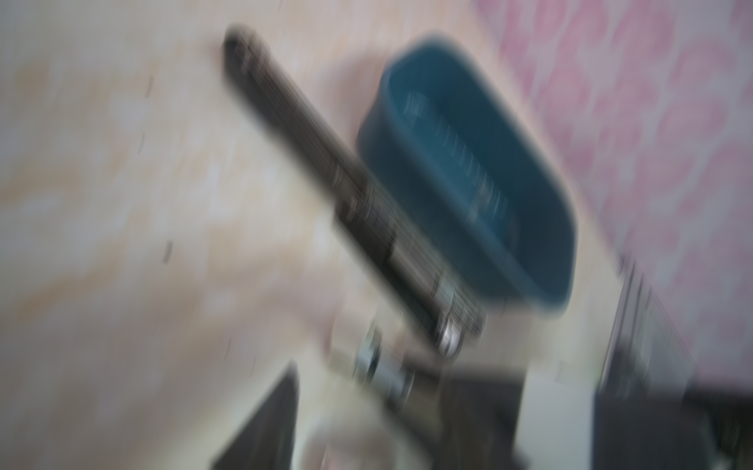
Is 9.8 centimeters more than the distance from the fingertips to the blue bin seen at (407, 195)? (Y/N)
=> N.
